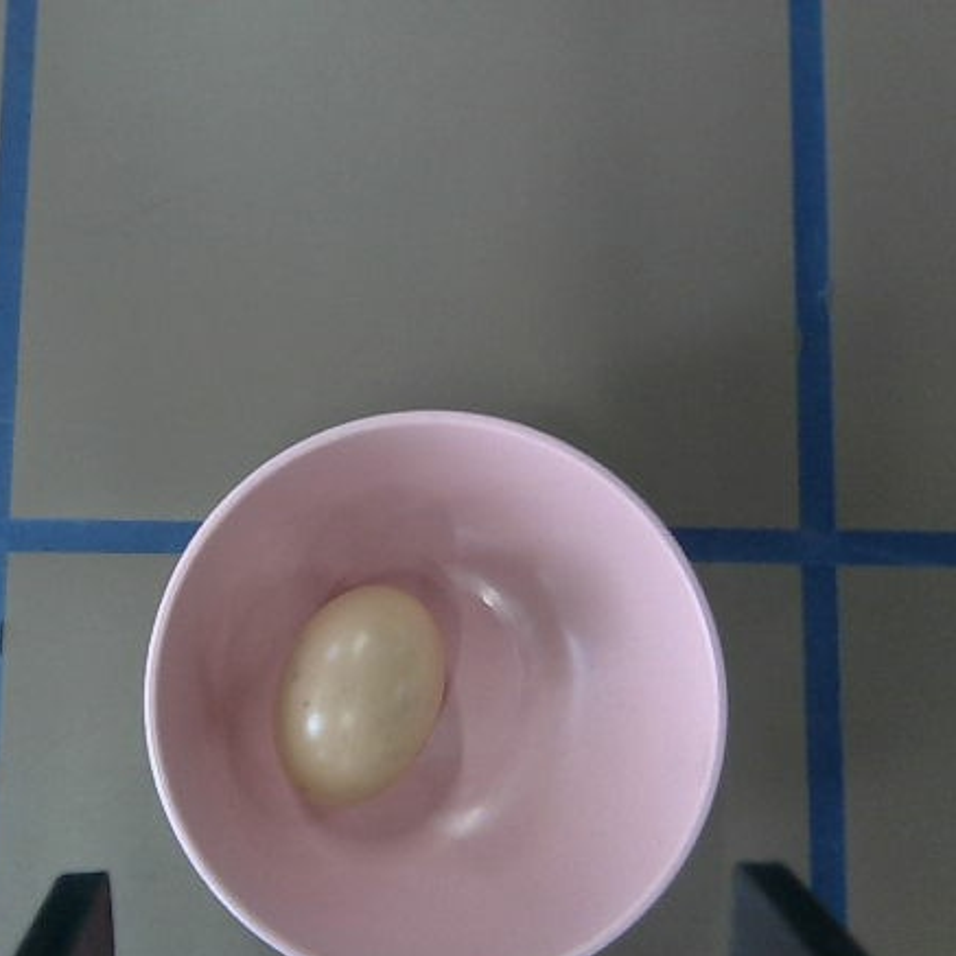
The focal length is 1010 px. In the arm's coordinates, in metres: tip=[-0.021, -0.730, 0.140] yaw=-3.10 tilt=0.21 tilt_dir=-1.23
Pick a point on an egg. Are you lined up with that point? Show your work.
Egg: pixel (364, 672)
Where the gripper would land: (407, 778)
Error right in the picture ≈ -0.011 m
Error up in the picture ≈ 0.029 m
Picture right, in the arm's axes = (cos(yaw), sin(yaw)) = (cos(-3.10), sin(-3.10)) = (-0.999, -0.042)
Picture up, in the arm's axes = (-sin(yaw), cos(yaw)) = (0.042, -0.999)
Move = error right × picture right + error up × picture up = -0.011 × (-0.999, -0.042) + 0.029 × (0.042, -0.999) = (0.012, -0.029) m
Target = tip + move = (-0.021, -0.730) + (0.012, -0.029) = (-0.009, -0.759) m
Length of the move = √(0.012² + (-0.029)²) = 0.031 m
Lined up (within 0.02 m)? 0.031 ≥ 0.02, so no
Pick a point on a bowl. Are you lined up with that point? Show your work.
Bowl: pixel (550, 810)
Where the gripper would land: (407, 778)
Error right in the picture ≈ 0.038 m
Error up in the picture ≈ -0.007 m
Picture right, in the arm's axes = (cos(yaw), sin(yaw)) = (cos(-3.10), sin(-3.10)) = (-0.999, -0.042)
Picture up, in the arm's axes = (-sin(yaw), cos(yaw)) = (0.042, -0.999)
Move = error right × picture right + error up × picture up = 0.038 × (-0.999, -0.042) + (-0.007) × (0.042, -0.999) = (-0.038, 0.005) m
Target = tip + move = (-0.021, -0.730) + (-0.038, 0.005) = (-0.059, -0.725) m
Length of the move = √((-0.038)² + 0.005²) = 0.038 m
Lined up (within 0.02 m)? 0.038 ≥ 0.02, so no
